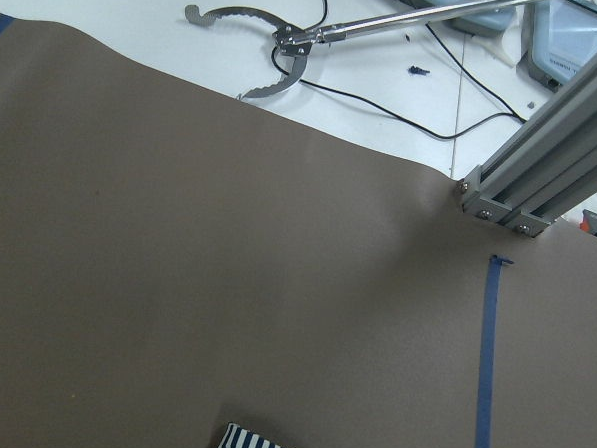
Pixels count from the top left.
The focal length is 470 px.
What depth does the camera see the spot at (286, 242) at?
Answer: ~12.2 inches
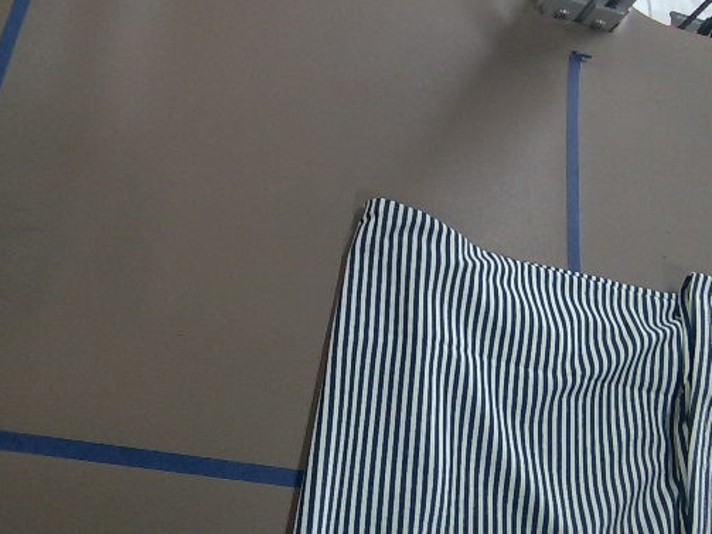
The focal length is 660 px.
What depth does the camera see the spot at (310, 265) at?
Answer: ~16.5 inches
